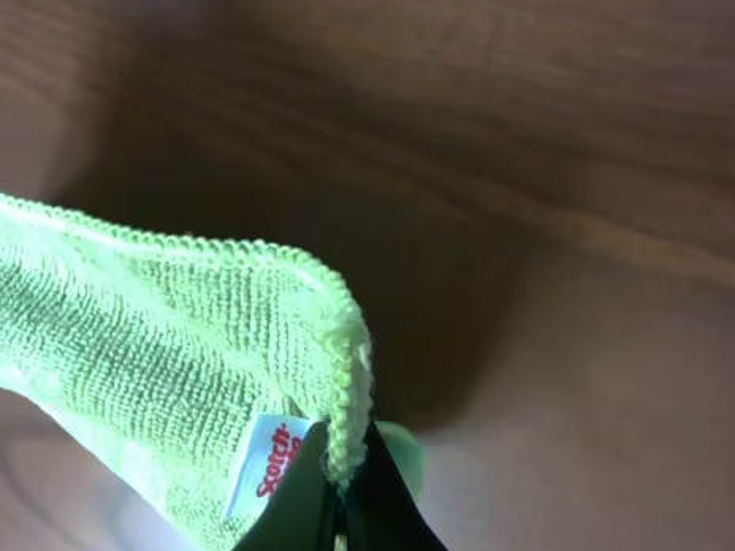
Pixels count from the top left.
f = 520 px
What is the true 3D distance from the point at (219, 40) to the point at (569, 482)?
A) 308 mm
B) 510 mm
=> A
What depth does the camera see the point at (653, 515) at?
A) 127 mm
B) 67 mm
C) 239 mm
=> C
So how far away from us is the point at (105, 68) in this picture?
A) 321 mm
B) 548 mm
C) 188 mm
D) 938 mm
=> A
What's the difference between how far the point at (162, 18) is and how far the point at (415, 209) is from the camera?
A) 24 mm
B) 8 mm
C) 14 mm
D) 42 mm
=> D
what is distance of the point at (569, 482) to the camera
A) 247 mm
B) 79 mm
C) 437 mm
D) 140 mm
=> A
